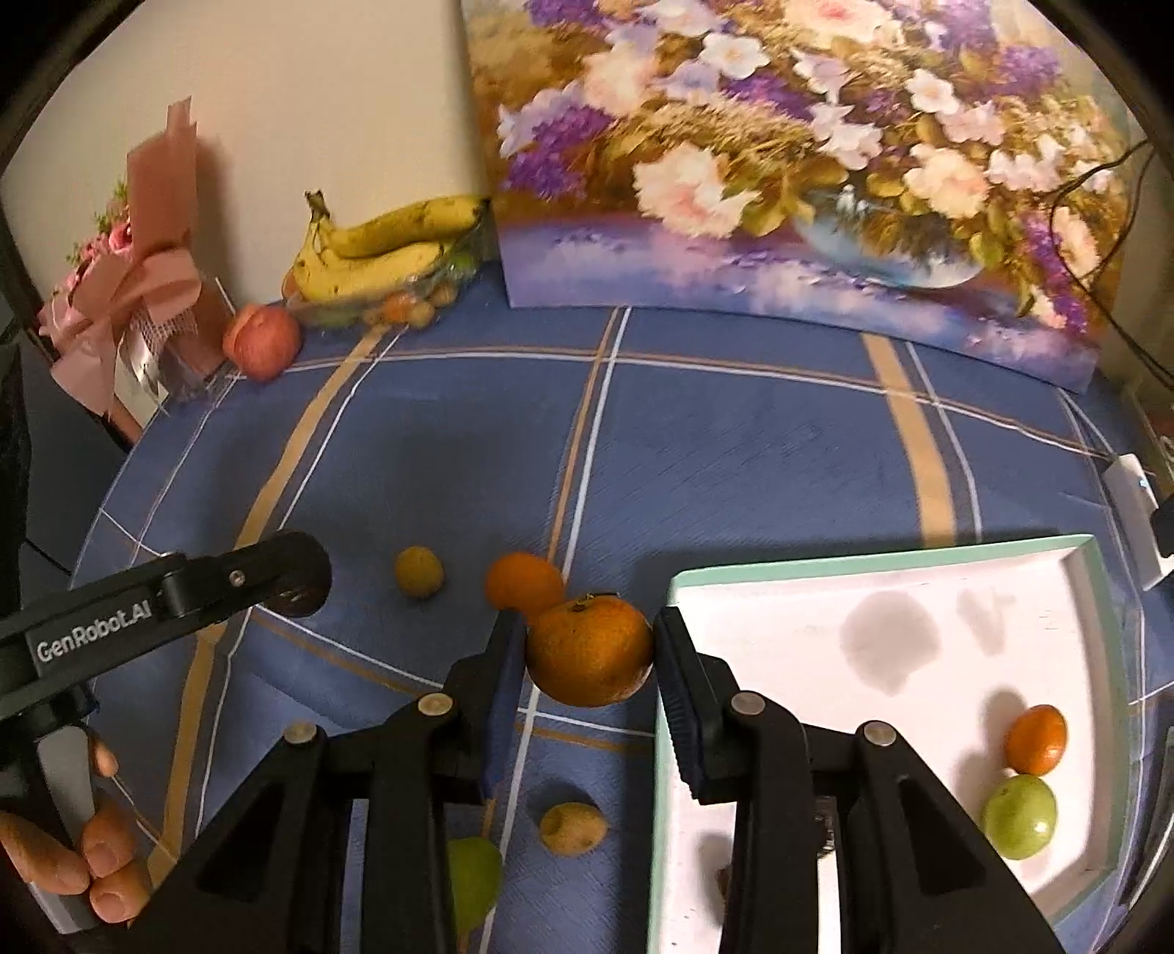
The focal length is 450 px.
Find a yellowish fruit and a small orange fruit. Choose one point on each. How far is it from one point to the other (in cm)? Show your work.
Yellowish fruit: pixel (417, 568), depth ~ 21.2 cm
Small orange fruit: pixel (588, 650), depth ~ 10.7 cm
Difference in the image plane ~ 8.4 cm
Depth difference = 21.2 - 10.7 = 10.5 cm
Straight-line distance = sqrt(difference in the image plane**2 + depth difference**2) = sqrt(8.4**2 + 10.5**2) = 13.4 cm
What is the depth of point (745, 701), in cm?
7.7
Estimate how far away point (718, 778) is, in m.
0.065
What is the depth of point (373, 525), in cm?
24.9
